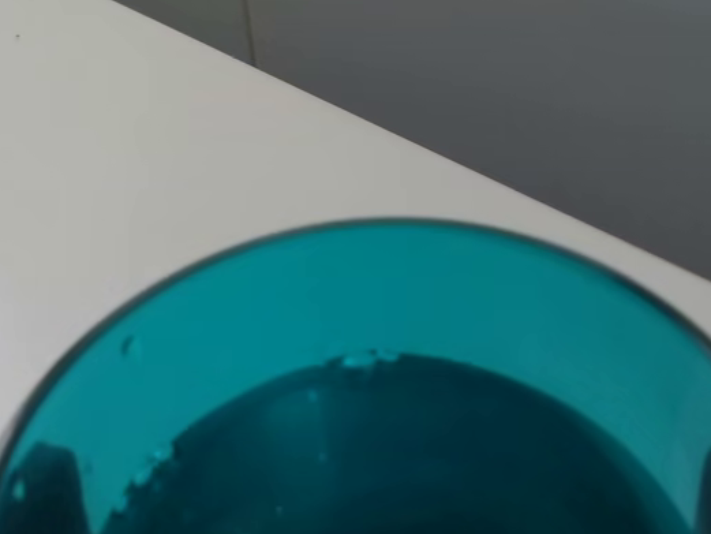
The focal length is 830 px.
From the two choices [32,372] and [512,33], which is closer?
[32,372]

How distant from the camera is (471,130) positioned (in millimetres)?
439

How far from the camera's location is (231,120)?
0.994ft

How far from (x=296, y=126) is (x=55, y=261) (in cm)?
9.7

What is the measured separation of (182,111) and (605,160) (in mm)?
199

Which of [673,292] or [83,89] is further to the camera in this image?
[83,89]

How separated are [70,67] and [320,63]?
0.601 ft

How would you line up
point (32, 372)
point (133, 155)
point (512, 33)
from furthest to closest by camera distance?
1. point (512, 33)
2. point (133, 155)
3. point (32, 372)

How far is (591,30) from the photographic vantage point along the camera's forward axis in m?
0.36

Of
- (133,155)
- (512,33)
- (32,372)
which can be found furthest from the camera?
(512,33)

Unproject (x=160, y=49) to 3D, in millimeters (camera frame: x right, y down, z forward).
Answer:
(-80, -89, 344)

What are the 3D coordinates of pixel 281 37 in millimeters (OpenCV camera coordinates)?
(-44, -138, 499)

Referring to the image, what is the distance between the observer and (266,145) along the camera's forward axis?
0.29m

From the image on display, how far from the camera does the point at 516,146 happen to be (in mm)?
424

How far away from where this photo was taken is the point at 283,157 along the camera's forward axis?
0.28 meters

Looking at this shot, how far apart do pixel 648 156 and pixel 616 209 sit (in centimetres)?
3.8

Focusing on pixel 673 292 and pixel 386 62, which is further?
pixel 386 62

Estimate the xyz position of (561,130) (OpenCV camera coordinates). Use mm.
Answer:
(99, -66, 398)

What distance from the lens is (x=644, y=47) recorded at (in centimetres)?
34.6

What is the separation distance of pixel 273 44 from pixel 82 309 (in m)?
0.31

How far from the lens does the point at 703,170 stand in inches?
13.98

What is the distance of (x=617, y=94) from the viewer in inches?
14.42
